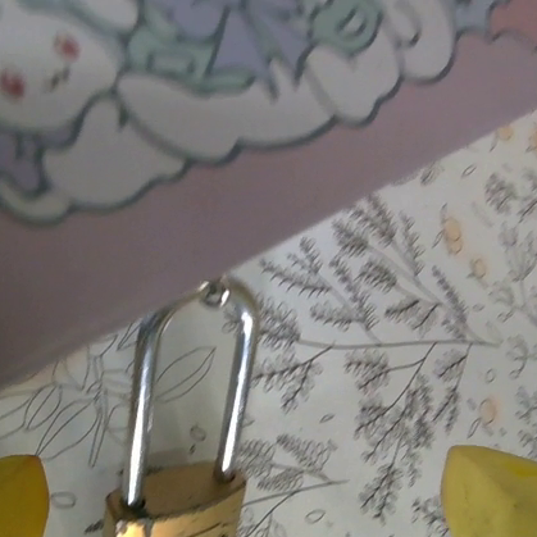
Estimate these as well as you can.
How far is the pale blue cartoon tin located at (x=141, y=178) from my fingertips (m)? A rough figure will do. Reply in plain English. Distance from the fingertips to the pale blue cartoon tin located at (x=141, y=178): 0.07 meters.
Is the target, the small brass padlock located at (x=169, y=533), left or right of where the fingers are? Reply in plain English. Relative to the gripper, the small brass padlock located at (x=169, y=533) is on the left.
